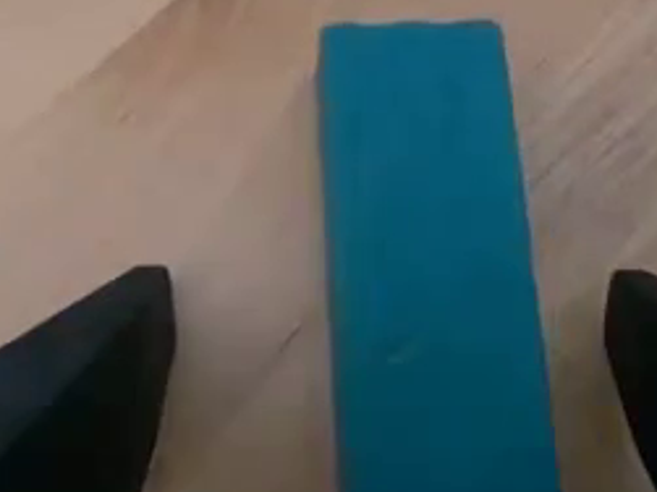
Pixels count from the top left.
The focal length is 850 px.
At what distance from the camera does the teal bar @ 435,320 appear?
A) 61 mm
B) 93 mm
B) 93 mm
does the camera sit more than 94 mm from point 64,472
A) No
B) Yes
A) No
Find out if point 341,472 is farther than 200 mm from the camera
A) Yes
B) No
B) No
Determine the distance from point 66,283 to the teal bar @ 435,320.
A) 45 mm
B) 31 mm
A) 45 mm
